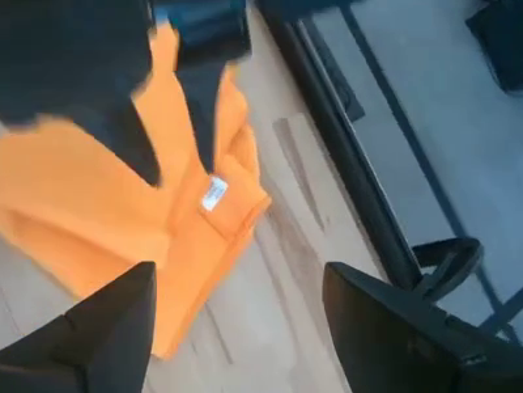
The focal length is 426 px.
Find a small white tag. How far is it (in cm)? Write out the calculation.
Position in the image: (215, 194)
Edges: (206, 208), (221, 179)
Span in the image = sqrt((221 - 206)^2 + (208 - 179)^2) = 33 px
Physical span: about 2.4 cm
Distance from the camera = focal length * physical span / span in the image = 426 * 2.4 / 33 = 31.0 cm
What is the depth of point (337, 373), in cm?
33.2
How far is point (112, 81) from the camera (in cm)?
11.3
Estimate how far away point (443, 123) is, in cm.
193.3
